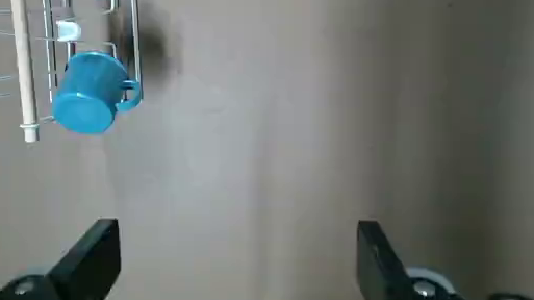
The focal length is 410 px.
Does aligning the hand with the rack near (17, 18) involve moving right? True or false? False.
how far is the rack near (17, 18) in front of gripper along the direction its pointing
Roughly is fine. 247 millimetres.
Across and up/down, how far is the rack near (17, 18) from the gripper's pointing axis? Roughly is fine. Left by 236 millimetres, up by 96 millimetres.
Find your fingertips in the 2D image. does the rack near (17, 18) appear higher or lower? Higher.
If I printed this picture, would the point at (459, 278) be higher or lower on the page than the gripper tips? Lower.
